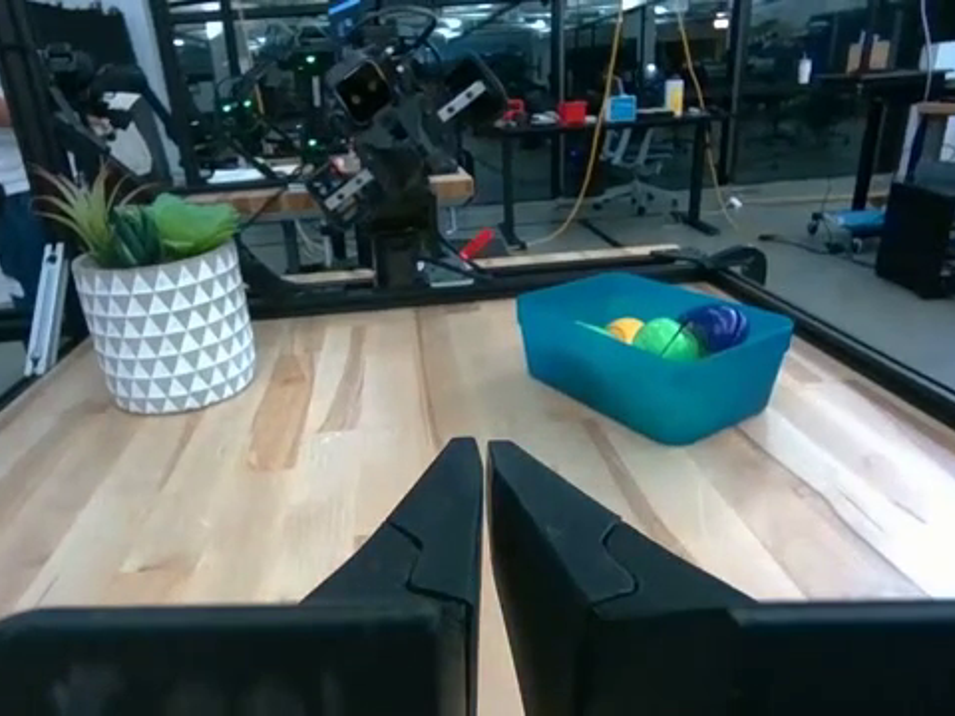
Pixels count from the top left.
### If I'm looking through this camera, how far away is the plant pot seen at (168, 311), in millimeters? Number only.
503

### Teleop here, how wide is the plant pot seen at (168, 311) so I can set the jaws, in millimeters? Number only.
121

